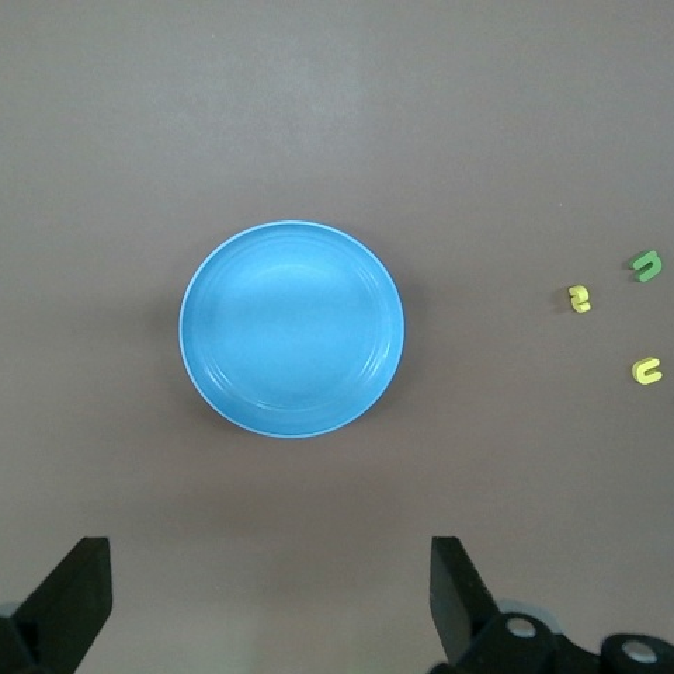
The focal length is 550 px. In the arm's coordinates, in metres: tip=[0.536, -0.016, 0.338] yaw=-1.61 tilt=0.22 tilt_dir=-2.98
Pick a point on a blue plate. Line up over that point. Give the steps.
Blue plate: pixel (294, 322)
Spot straight below the gripper: (277, 300)
Error right in the image ≈ 0.014 m
Error up in the image ≈ -0.020 m
Image right, in the arm's axes = (cos(yaw), sin(yaw)) = (cos(-1.61), sin(-1.61)) = (-0.039, -0.999)
Image up, in the arm's axes = (-sin(yaw), cos(yaw)) = (0.999, -0.039)
Move = error right * image right + error up * image up = 0.014 * (-0.039, -0.999) + (-0.020) * (0.999, -0.039) = (-0.021, -0.013) m
Goal = tip + move = (0.536, -0.016) + (-0.021, -0.013) = (0.515, -0.029) m
Distance to move = sqrt((-0.021)^2 + (-0.013)^2) = 0.025 m
Lined up before moving (within 0.02 m)? 0.025 >= 0.02, so no
